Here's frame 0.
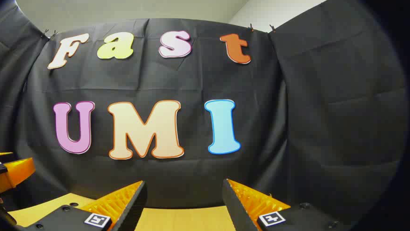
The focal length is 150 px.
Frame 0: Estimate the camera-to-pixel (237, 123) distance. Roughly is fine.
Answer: 80 centimetres.
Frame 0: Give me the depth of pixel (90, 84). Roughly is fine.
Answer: 62 centimetres.
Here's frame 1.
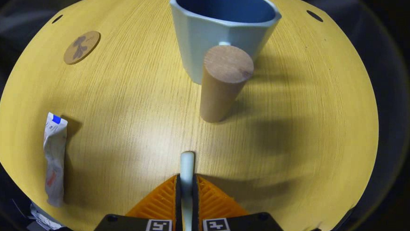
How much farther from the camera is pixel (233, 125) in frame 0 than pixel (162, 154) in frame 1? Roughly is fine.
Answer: 65 centimetres.
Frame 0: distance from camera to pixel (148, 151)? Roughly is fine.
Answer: 66 centimetres.
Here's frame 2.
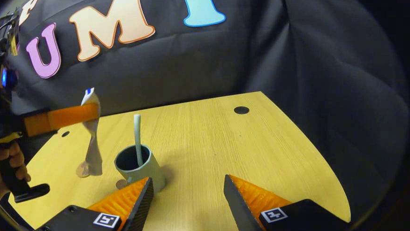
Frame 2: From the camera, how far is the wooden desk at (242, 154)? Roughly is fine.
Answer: 35 centimetres.
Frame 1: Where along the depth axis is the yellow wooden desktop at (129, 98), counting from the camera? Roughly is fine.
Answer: 16 centimetres.
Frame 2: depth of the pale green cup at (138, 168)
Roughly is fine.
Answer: 22 centimetres.
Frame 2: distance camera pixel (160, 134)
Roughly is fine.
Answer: 47 centimetres.
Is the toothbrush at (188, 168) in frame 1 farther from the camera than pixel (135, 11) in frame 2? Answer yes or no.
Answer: No.
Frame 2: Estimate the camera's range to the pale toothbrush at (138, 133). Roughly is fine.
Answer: 25 centimetres.
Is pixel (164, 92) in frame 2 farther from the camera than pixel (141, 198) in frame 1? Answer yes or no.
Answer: Yes.
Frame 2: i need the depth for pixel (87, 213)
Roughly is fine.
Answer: 5 centimetres.
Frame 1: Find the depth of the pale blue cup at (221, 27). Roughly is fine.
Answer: 7 centimetres.
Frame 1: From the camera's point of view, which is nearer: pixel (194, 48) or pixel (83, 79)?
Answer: Pixel (194, 48).
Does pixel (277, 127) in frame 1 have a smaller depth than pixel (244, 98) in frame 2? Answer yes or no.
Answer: Yes.
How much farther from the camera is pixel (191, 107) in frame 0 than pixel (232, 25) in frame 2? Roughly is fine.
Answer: 25 centimetres.
